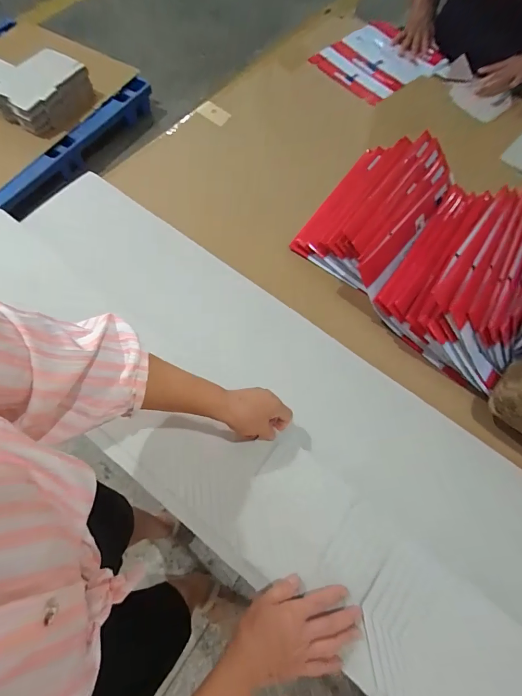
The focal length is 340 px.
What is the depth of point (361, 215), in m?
0.658
